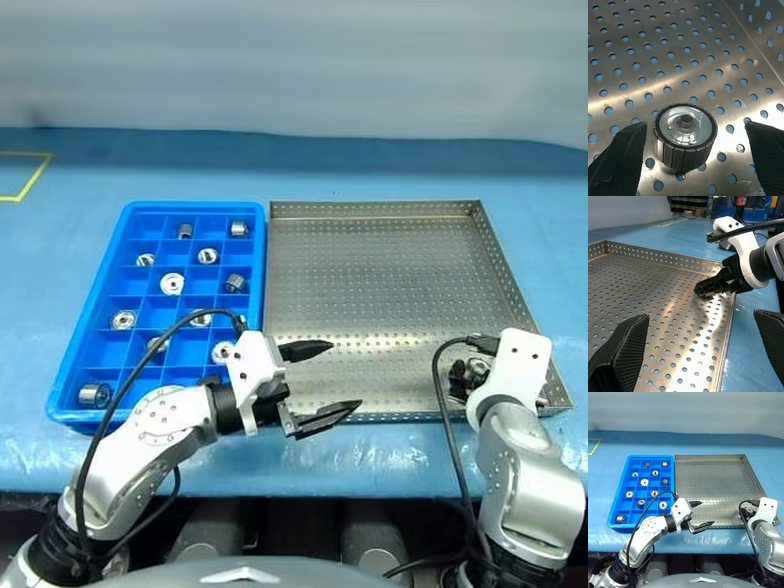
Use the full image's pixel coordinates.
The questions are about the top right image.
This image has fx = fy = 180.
The real-world width of the roller near (686, 136) is close to 3.9cm.
The roller near (686, 136) sits 11.1cm from the camera.
